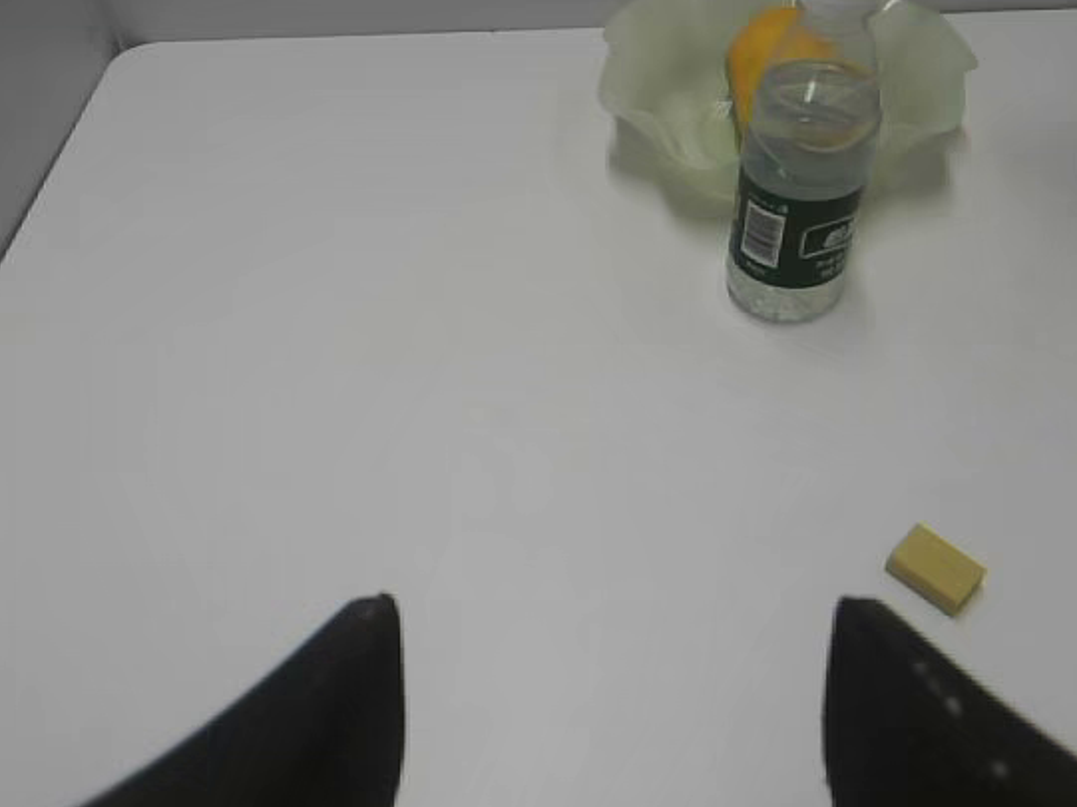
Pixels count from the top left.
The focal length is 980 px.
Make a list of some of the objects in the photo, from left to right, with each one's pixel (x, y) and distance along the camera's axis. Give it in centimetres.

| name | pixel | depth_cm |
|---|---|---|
| orange fruit | [771, 34] | 56.6 |
| small yellow block | [928, 564] | 38.1 |

